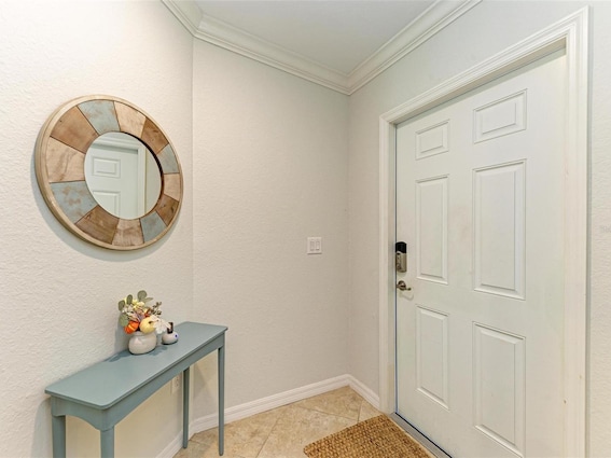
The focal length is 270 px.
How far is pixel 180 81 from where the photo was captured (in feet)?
4.73

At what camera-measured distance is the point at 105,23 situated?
1.06 meters

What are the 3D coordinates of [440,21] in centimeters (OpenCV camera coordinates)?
(70, -109, 146)

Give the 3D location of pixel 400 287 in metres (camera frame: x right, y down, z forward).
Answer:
(0.61, 0.38, 1.80)

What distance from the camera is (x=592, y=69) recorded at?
38.5 inches

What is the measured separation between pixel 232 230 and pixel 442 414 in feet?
5.19

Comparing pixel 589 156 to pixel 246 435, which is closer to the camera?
pixel 589 156

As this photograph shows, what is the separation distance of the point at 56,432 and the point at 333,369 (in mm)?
1658

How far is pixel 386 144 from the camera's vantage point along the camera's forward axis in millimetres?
1818

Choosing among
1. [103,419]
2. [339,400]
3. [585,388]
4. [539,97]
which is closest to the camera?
[103,419]

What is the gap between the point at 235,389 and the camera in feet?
5.60

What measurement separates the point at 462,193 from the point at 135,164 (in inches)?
62.8

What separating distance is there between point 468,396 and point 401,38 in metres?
2.02

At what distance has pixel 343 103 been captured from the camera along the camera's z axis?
2.15 metres

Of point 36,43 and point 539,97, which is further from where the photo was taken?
point 539,97

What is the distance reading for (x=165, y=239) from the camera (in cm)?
135

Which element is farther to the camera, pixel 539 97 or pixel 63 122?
pixel 539 97

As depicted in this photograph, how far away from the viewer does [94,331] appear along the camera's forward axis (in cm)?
102

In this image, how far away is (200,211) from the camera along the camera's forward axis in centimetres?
157

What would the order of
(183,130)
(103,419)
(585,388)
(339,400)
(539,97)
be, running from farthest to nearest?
(339,400)
(183,130)
(539,97)
(585,388)
(103,419)

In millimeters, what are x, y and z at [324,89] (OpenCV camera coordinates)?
(140, -1042, 2054)

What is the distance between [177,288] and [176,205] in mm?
441

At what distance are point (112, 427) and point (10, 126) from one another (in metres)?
0.96
